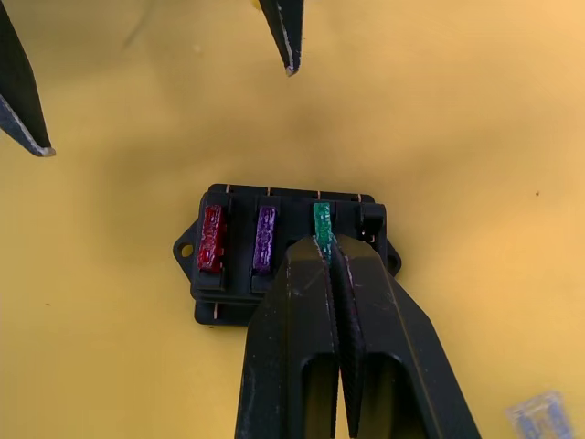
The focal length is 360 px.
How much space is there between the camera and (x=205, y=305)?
0.396 feet

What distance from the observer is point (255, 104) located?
0.507 feet

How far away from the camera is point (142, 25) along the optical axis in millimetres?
172

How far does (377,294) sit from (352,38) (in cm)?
13.6

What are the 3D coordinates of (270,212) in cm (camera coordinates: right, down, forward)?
(-0.8, -0.1, 11.8)

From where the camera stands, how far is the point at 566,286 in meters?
0.122

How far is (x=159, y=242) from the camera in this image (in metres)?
0.134

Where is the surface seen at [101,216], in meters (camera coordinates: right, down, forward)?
(-0.074, 0.000, 0.137)

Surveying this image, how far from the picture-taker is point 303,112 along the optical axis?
15.2 cm

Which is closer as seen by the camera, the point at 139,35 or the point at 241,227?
the point at 241,227

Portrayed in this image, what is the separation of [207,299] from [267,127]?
0.245 ft

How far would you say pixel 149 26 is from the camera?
0.564 ft

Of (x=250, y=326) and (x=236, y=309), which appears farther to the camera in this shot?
(x=236, y=309)

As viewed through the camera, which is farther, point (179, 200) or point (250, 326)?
point (179, 200)

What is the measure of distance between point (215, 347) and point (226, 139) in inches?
3.20

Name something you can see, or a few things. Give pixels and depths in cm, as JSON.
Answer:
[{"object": "green fuse", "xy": [320, 222], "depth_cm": 10.7}, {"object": "greyish-purple fuse", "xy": [266, 238], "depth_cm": 11.6}, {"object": "red fuse", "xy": [212, 238], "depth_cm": 11.3}]

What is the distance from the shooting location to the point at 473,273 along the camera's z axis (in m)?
0.125

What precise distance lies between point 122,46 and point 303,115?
0.308ft
